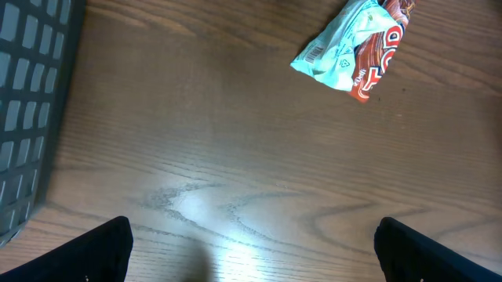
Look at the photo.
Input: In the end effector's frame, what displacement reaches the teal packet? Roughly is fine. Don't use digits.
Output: Right eight centimetres, then up three centimetres, then forward twenty-three centimetres.
